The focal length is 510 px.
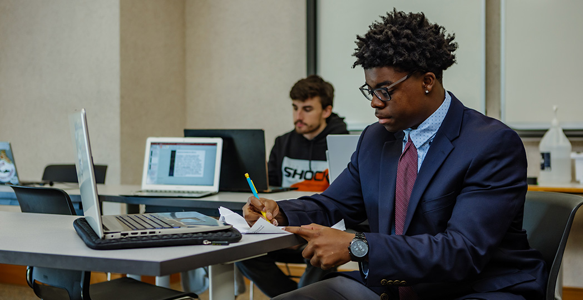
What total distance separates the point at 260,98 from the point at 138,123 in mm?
925

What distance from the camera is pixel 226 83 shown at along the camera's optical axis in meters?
4.04

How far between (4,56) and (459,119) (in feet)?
12.2

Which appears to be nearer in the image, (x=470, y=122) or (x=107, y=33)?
(x=470, y=122)

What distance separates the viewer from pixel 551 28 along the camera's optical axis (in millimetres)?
3043

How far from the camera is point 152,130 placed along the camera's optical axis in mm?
3812

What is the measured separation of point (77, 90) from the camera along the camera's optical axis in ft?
11.9

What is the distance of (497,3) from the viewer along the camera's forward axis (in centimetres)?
323

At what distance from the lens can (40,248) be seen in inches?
39.5

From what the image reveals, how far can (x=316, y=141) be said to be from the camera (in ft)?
9.82

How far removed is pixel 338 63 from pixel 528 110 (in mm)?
1283

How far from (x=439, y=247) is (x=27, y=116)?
3.59 metres

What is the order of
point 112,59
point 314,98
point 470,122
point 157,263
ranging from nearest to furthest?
point 157,263, point 470,122, point 314,98, point 112,59

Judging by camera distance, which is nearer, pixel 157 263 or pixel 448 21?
pixel 157 263

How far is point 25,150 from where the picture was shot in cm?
383

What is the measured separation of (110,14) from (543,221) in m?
3.05

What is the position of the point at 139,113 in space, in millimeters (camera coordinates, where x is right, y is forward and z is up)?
(-1105, 3684, 270)

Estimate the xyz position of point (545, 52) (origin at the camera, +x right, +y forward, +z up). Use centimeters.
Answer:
(153, 305, 59)

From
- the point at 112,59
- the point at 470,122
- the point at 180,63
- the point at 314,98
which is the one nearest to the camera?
the point at 470,122

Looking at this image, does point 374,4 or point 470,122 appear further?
point 374,4

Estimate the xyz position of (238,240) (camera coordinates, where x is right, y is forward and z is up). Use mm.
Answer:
(-110, 1057, -190)

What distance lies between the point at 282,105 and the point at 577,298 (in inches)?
90.9

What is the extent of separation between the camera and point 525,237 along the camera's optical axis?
129cm
